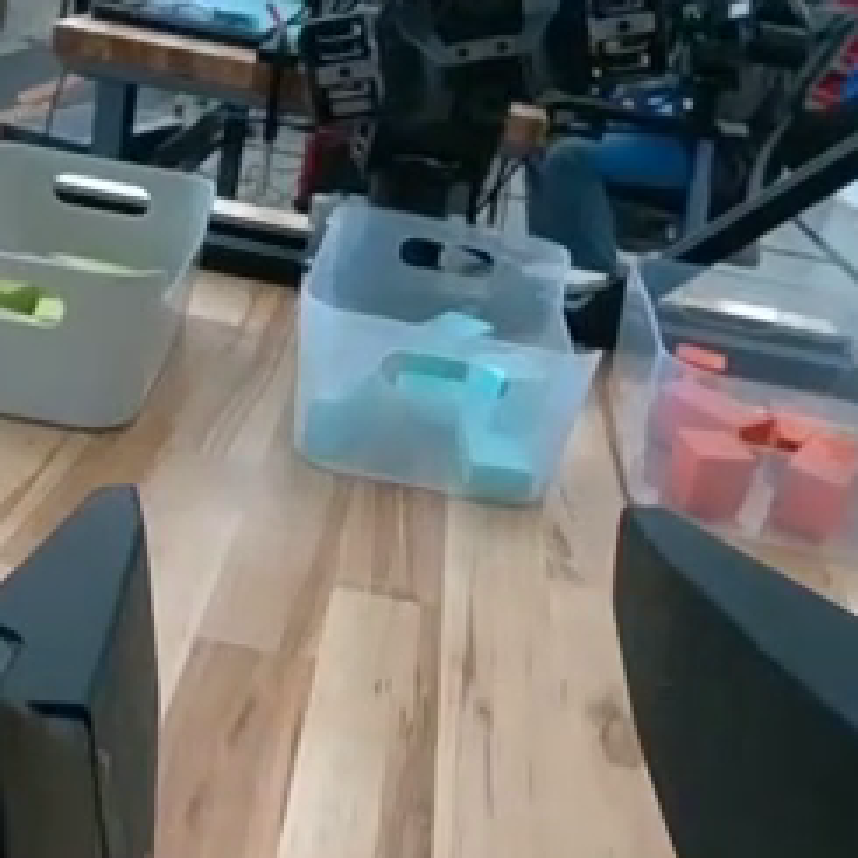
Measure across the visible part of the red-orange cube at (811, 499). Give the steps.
Actual size ≈ 4.8 cm
Endpoints: (799, 537), (830, 444)
Apparent size = √((830 - 799)² + (537 - 444)²) = 98 px
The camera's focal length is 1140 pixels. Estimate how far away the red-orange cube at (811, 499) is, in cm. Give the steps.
Distance from the camera = focal length · actual size / apparent size = 1140 · 4.8 / 98 = 55.8 cm
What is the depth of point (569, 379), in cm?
50.9
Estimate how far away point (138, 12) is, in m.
1.72
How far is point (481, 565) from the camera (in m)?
0.48
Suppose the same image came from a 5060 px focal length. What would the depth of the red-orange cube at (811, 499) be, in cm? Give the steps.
Distance from the camera = focal length · actual size / apparent size = 5060 · 4.8 / 98 = 247.8 cm
